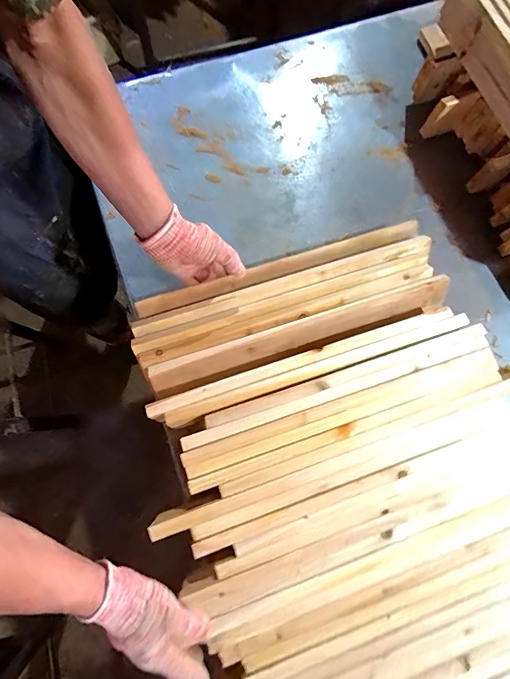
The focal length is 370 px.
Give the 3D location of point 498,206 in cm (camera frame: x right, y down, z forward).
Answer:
(43.3, -23.6, 65.2)

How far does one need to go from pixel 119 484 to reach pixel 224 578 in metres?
0.84

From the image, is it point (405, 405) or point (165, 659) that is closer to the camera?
point (165, 659)

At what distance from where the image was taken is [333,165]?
2.265ft

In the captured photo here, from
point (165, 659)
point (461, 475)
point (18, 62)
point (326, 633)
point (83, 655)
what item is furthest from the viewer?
point (83, 655)

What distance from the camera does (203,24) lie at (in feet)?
5.01

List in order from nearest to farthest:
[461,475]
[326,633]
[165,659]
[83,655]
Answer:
[165,659], [326,633], [461,475], [83,655]

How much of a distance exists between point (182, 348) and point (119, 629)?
0.34 meters

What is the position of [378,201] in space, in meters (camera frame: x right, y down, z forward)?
(0.225, -0.251, 0.668)

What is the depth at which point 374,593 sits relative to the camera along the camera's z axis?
1.586 feet

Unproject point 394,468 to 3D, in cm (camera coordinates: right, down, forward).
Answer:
(19.7, 18.2, 51.9)

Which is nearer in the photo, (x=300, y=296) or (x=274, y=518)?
(x=274, y=518)

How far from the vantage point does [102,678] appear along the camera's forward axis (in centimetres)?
105.9

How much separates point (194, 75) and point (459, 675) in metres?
1.06

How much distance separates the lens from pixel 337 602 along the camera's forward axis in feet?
1.58

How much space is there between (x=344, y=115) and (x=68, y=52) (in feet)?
1.73

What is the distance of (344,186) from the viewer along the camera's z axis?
0.68 metres

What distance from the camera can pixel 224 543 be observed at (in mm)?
487

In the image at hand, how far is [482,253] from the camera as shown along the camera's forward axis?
2.226 ft

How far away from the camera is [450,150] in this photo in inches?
27.55

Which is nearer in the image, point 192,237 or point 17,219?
point 192,237

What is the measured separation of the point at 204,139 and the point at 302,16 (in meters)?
1.16

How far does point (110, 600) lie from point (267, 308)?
408 millimetres
